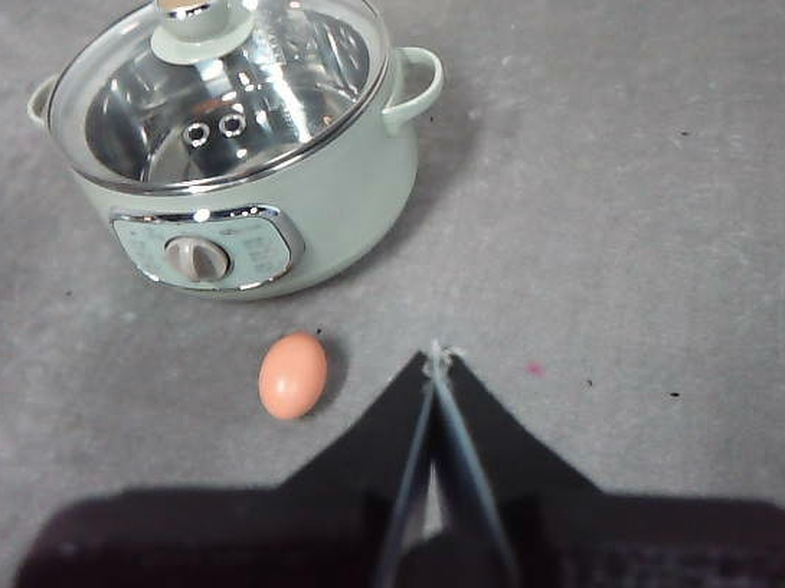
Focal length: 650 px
* **left/right shift for the pot at pixel (x=281, y=208):** 10.0 centimetres to the left
* **approach-axis distance from the gripper tips to the pot at pixel (x=281, y=208):** 27.0 centimetres
